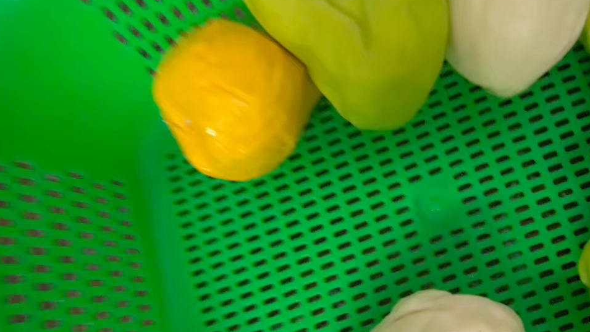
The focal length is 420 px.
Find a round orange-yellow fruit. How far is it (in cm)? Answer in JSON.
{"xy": [236, 94], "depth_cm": 17.4}
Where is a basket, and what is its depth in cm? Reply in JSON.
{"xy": [137, 297], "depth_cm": 20.7}
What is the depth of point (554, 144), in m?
0.221
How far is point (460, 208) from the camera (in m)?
0.222
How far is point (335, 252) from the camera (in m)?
0.226
